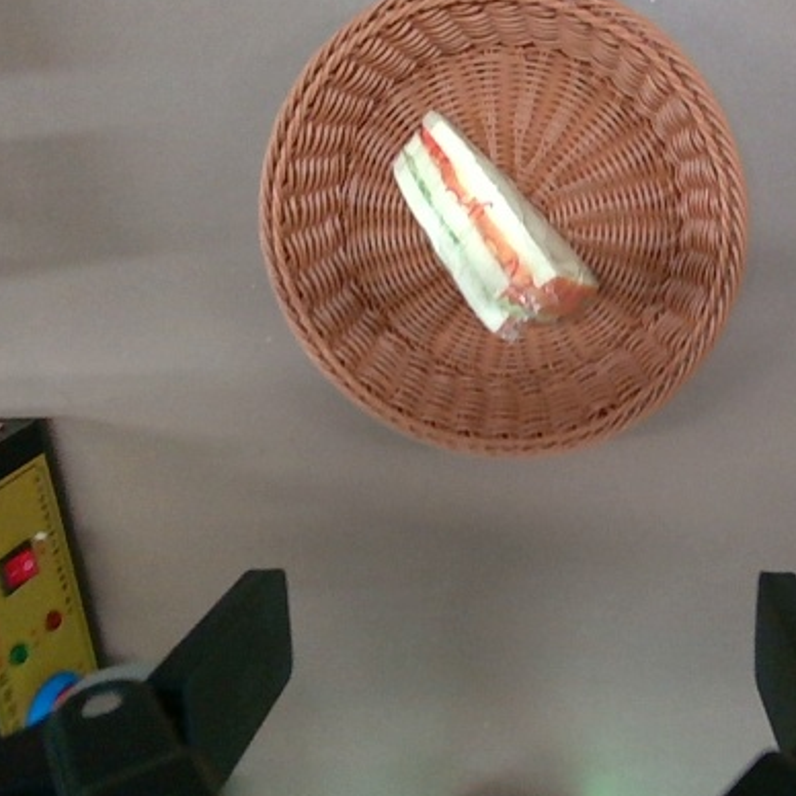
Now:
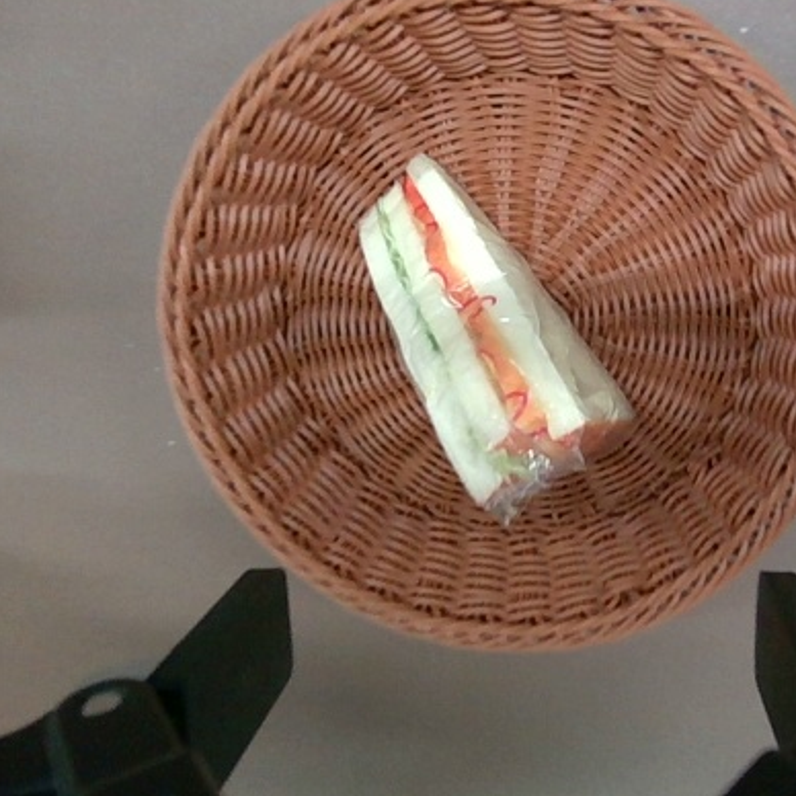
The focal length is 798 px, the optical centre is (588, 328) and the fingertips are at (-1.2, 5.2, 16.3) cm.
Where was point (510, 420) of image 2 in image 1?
[508, 277]
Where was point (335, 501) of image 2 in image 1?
[393, 366]
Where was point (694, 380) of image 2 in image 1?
[639, 257]
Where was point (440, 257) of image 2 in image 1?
[452, 180]
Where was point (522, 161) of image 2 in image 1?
[502, 109]
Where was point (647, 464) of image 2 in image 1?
[612, 322]
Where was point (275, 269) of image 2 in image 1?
[334, 203]
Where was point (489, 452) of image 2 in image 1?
[497, 299]
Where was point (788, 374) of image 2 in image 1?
[703, 244]
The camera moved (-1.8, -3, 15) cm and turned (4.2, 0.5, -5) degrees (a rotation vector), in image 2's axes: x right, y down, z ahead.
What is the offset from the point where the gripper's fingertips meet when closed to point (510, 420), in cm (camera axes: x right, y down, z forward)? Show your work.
Match in image 1: (508, 277)
Lens distortion: small
With the camera's turn undone = (508, 277) rotated by (-4.2, -0.5, 5) degrees = (503, 328)
Disparity in y = 328 - 420 = -92 px
Pixels from centre = 328 - 328 = 0 px
Depth = (focal length * move down - pixels from centre * move ahead) / disparity = (798 * (-3) - 0 * 15) / (-92) = (-2394 - 0) / (-92) = -2394 / (-92) = 26.0 cm
Right of the camera = (x - centre x) * depth / focal length = (510 - 588) * 26.0 / 798 = -2.5 cm
Down from the camera = (y - centre y) * depth / focal length = (420 - 328) * 26.0 / 798 = 3.0 cm
From the fingertips = (right, down, depth) - fingertips = (-2.5, 3.0, 26.0) - (-1.2, 5.2, 16.3) = (-1.3, -2.2, 9.7) cm
Between the fingers? no
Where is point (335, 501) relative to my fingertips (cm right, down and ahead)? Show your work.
Match in image 1: (393, 366)
Lens distortion: small
With the camera's turn undone = (393, 366) rotated by (-4.2, -0.5, 5) degrees = (379, 407)
Disparity in y = 407 - 501 = -94 px
Pixels from centre = 407 - 328 = 79 px
Depth = (focal length * move down - pixels from centre * move ahead) / disparity = (798 * (-3) - 79 * 15) / (-94) = (-2394 - 1185) / (-94) = -3579 / (-94) = 38.1 cm
Right of the camera = (x - centre x) * depth / focal length = (335 - 588) * 38.1 / 798 = -12.1 cm
Down from the camera = (y - centre y) * depth / focal length = (501 - 328) * 38.1 / 798 = 8.3 cm
From the fingertips = (right, down, depth) - fingertips = (-12.1, 8.3, 38.1) - (-1.2, 5.2, 16.3) = (-10.9, 3.1, 21.8) cm
Between the fingers? no
